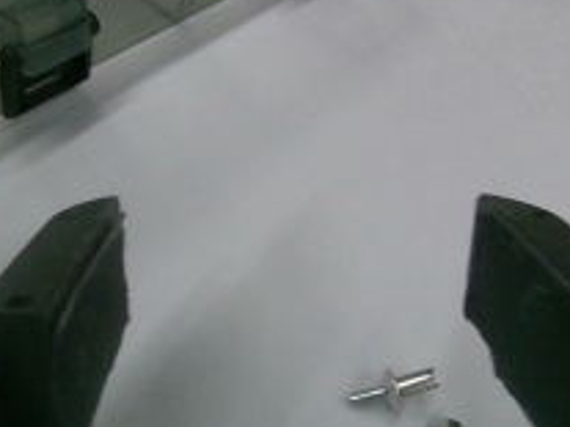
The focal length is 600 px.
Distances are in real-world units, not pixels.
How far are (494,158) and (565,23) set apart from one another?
107 millimetres

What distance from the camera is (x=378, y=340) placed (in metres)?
0.144

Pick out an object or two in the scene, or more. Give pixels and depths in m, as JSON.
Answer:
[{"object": "white table", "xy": [370, 119], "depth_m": 0.193}]

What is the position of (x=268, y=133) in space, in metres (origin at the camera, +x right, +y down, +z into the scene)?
(-0.005, -0.024, 0.178)

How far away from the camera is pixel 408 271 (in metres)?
0.159

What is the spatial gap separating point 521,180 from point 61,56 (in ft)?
0.462

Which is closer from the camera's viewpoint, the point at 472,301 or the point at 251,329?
the point at 472,301

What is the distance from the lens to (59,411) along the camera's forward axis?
6.6cm

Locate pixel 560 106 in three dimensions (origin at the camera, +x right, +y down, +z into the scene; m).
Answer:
(0.099, -0.039, 0.222)

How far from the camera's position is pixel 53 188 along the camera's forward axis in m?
0.147

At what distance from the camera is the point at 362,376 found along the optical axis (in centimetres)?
13.8

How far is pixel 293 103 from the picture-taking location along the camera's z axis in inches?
7.41

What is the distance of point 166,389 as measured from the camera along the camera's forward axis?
0.124 m

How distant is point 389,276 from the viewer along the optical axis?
0.157 metres

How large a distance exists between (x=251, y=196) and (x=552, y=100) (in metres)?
0.128

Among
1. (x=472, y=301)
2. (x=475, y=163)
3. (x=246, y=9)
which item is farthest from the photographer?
(x=246, y=9)

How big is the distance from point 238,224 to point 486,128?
9.8 centimetres

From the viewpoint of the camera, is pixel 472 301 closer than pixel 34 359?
No
